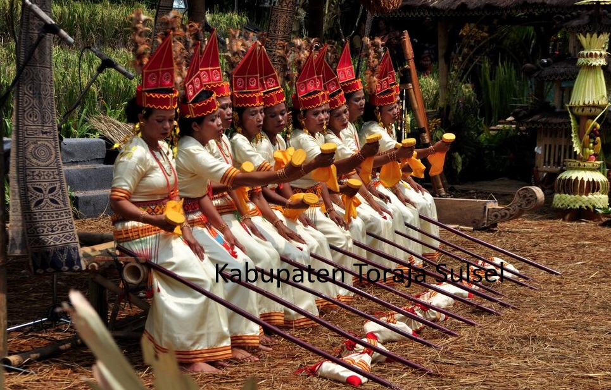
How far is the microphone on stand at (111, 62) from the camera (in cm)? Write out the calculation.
Opposite edges: (86, 47), (132, 79)
Physical span: about 30.8 cm
Apparent span = sqrt((132 - 86)^2 + (79 - 47)^2) = 56 px
Focal length: about 780 px
Depth = focal length * physical span / apparent span = 780 * 30.8 / 56 = 429.0 cm
